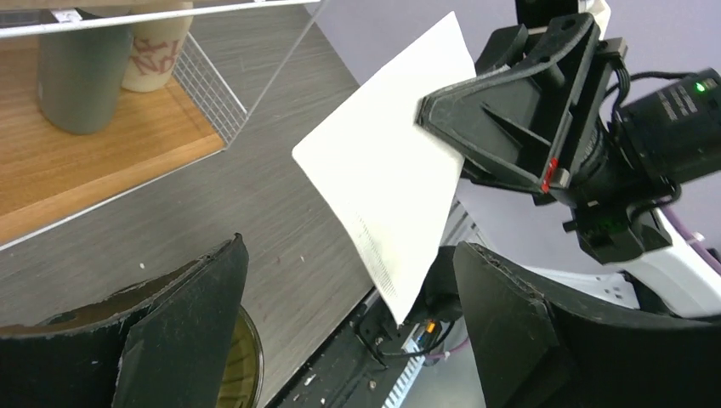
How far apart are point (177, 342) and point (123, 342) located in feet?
0.072

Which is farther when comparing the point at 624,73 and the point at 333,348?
the point at 333,348

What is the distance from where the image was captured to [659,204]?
0.274 meters

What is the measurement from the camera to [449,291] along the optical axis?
1.464 feet

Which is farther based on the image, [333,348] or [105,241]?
[333,348]

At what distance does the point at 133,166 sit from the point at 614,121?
1.444 feet

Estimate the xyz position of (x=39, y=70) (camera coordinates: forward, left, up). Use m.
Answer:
(0.314, 0.277, 0.116)

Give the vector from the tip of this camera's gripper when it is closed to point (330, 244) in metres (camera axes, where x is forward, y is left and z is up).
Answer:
(0.376, 0.040, -0.038)

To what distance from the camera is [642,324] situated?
0.195ft

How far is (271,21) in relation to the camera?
2.134 ft

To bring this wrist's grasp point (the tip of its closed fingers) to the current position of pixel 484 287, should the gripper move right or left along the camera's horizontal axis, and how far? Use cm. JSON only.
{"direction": "right", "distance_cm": 4.3}

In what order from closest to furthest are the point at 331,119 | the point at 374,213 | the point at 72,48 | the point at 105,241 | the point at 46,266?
the point at 331,119, the point at 374,213, the point at 72,48, the point at 46,266, the point at 105,241

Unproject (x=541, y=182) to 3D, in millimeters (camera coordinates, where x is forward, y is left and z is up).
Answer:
(195, -96, 12)

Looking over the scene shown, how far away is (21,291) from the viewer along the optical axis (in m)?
0.300

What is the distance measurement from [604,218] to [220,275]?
0.293 m

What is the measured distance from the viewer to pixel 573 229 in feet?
1.024

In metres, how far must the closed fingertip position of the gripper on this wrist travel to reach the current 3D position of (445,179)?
0.069

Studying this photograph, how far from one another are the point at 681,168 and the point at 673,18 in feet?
1.245

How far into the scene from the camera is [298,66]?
2.119 ft

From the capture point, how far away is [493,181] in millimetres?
220

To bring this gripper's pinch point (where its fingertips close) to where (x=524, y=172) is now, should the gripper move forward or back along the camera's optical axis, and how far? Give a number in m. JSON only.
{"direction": "forward", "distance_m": 0.040}

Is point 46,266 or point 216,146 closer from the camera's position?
point 46,266

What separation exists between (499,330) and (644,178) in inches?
9.44

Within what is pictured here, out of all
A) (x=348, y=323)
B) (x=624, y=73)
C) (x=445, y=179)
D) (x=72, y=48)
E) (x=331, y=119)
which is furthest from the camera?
(x=348, y=323)

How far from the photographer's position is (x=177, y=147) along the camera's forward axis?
427mm

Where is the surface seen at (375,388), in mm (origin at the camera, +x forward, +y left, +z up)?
(468, -19, -235)
